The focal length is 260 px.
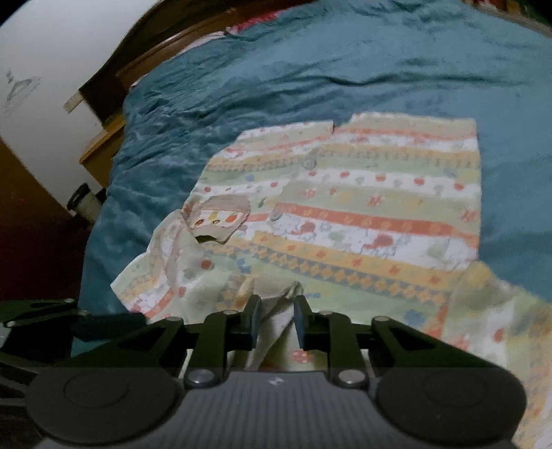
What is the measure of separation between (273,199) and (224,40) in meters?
1.45

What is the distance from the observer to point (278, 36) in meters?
0.92

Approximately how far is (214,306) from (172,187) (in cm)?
29.2

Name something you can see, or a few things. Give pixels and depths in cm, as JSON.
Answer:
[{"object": "headboard", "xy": [145, 62], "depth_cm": 123.6}]

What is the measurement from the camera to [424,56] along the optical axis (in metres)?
0.37

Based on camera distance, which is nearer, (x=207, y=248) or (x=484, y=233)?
(x=484, y=233)

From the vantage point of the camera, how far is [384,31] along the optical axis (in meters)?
0.54

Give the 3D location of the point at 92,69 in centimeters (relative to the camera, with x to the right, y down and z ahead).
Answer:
(-130.2, -120.4, 116.3)

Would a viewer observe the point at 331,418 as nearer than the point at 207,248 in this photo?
Yes

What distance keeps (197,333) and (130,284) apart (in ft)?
0.67

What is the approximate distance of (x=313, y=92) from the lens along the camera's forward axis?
1.271 ft

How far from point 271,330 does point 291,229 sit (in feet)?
0.31

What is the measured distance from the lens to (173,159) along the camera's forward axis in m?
0.47

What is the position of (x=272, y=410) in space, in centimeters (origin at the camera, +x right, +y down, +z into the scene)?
(-0.1, 3.5, 4.4)

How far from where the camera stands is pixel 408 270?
0.15 m

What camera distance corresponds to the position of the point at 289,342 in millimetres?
144

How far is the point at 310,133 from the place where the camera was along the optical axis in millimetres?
304
